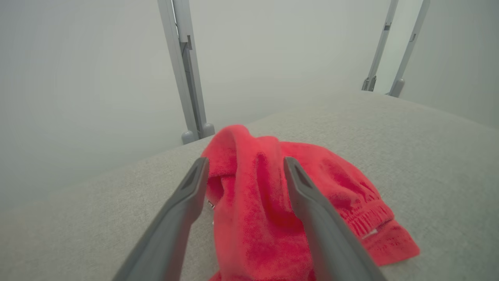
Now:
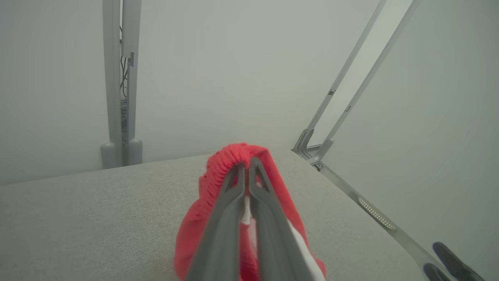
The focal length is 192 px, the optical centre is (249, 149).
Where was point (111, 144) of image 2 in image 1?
[189, 132]
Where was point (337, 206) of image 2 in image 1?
[452, 123]
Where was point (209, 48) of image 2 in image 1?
[252, 10]
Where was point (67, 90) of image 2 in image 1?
[146, 86]
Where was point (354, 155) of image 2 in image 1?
[437, 88]
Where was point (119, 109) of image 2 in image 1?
[188, 95]
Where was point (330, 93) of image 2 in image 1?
[386, 27]
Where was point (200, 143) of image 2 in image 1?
[263, 117]
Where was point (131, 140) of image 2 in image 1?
[204, 125]
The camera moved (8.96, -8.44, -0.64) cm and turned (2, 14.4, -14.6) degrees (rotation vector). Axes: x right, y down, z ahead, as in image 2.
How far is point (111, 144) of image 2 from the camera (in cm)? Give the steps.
Same point in image 1: (189, 132)
Lens distortion: small
With the camera's turn undone = (189, 132) rotated by (-2, -14.4, 14.6) degrees = (138, 114)
Parallax in y = 114 - 144 = -30 px
Pixels from centre = 114 - 149 = -35 px
Depth = (focal length · move down - pixels from centre · move ahead) / parallax = (192 · (-8.44) - (-35) · (-0.64)) / (-30) = (-1620.48 - 22.4) / (-30) = -1642.88 / (-30) = 54.8 cm
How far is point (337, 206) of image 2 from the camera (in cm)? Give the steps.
Same point in image 1: (452, 123)
Lens distortion: too large to triangulate
Estimated depth ≈ 46.6 cm
